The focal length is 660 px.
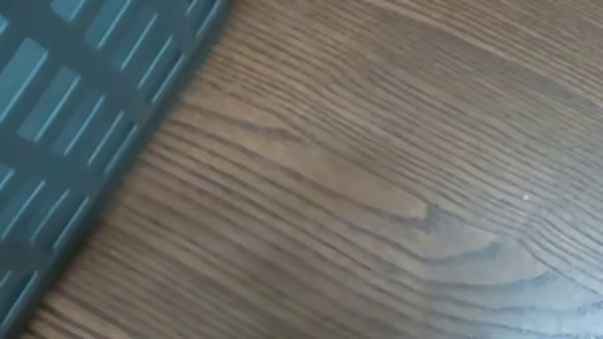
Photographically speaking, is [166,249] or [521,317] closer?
[521,317]

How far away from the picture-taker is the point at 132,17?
262 mm

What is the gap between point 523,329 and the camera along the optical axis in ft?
0.991

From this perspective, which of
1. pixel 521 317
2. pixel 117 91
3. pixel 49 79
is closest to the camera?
pixel 49 79

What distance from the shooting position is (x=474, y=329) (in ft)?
1.003

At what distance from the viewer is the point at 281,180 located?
1.106 ft

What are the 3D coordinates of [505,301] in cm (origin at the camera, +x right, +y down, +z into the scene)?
(9.9, 6.5, 30.6)

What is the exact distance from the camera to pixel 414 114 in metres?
0.335

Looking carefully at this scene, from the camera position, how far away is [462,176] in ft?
1.061

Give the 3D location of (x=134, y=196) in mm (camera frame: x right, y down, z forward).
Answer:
(-80, 14, 346)

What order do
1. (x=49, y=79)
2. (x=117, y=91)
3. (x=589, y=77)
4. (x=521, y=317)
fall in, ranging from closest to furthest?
(x=49, y=79) < (x=117, y=91) < (x=521, y=317) < (x=589, y=77)

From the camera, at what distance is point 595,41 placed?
329 millimetres

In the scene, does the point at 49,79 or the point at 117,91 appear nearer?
the point at 49,79

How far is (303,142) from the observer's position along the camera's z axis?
0.340 m

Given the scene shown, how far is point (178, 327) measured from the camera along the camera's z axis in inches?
12.90

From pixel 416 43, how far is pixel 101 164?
0.163 meters

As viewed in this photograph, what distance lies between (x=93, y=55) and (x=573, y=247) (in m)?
0.227

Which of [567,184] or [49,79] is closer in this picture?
[49,79]

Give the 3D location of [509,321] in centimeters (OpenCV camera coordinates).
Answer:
(10.0, 7.4, 30.4)

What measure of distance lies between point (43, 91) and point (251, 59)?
138mm

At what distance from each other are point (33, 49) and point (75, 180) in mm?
76

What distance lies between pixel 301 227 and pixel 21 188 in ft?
0.419

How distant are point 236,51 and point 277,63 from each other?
0.022 m
